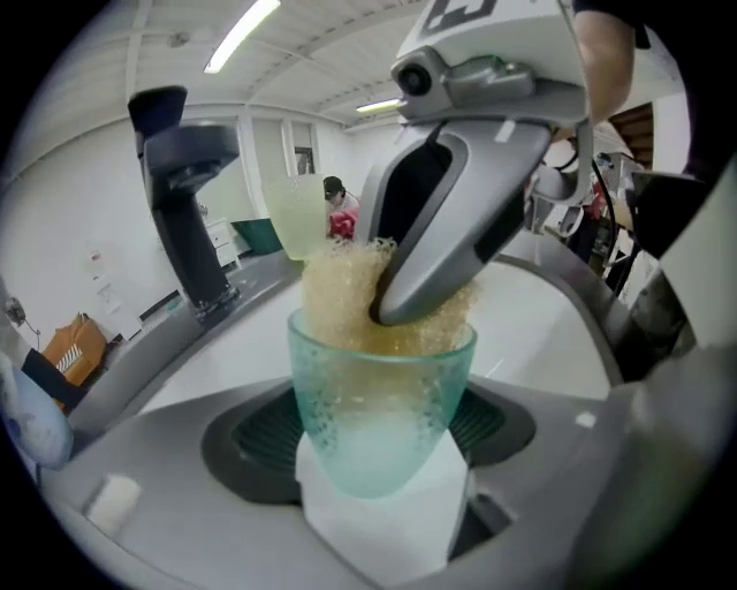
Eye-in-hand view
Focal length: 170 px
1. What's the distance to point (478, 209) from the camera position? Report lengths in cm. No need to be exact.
5
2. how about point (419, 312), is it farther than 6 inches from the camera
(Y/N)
N.
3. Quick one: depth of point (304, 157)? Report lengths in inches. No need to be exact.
131
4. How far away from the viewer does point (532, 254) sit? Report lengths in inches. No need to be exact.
9
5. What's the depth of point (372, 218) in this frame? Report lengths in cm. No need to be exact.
9
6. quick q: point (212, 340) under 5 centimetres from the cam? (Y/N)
N.
